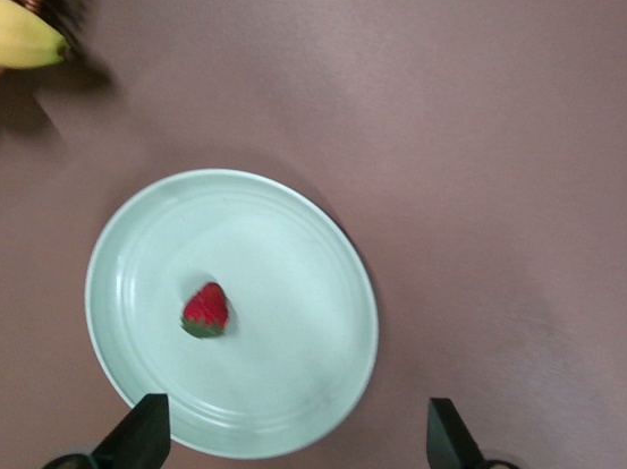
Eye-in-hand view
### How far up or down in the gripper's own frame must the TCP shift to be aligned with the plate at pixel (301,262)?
up 4.7 cm

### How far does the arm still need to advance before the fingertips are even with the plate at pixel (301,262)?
13.5 cm

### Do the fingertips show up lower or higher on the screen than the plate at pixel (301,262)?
lower

